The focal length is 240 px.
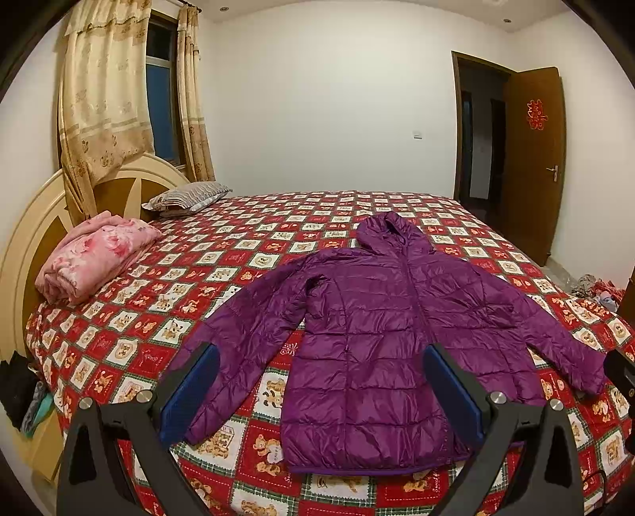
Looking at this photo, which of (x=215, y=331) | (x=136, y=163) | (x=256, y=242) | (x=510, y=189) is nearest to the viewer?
(x=215, y=331)

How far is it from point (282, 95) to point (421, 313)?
94.95 inches

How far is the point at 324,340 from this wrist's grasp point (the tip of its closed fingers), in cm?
28.3

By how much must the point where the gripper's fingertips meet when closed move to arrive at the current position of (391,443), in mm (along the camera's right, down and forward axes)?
(87, 171, 103)

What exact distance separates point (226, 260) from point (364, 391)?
586 mm

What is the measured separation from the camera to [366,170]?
88.32 inches

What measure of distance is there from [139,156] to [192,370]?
5.667ft

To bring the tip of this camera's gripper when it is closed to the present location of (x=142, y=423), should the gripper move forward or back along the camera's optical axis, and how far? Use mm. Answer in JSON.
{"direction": "back", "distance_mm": 79}

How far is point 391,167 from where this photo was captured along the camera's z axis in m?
2.203

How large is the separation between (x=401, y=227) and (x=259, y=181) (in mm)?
1987

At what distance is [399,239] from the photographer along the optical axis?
2.468 ft

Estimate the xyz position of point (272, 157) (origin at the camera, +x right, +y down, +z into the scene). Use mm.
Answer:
(-475, -1171, 2243)

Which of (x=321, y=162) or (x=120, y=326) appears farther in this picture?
(x=321, y=162)

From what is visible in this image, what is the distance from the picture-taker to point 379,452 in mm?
227

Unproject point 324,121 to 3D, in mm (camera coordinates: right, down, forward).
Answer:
(48, -1467, 2033)

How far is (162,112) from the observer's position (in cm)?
132.9

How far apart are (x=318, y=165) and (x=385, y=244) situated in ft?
6.107

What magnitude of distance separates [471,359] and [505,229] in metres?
2.914

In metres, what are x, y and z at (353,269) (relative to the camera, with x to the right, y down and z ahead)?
(0.083, -0.009, 0.594)

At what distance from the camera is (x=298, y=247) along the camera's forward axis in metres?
0.800

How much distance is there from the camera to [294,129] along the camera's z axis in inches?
82.41

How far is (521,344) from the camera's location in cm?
33.1

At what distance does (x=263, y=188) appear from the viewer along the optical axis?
95.04 inches

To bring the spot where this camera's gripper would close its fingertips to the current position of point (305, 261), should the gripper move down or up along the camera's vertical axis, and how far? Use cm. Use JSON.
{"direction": "up", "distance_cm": 6.5}

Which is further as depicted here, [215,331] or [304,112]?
[304,112]

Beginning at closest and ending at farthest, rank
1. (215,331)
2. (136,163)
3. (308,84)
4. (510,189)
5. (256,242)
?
(215,331) → (256,242) → (136,163) → (308,84) → (510,189)

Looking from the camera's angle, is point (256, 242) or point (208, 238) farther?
point (208, 238)
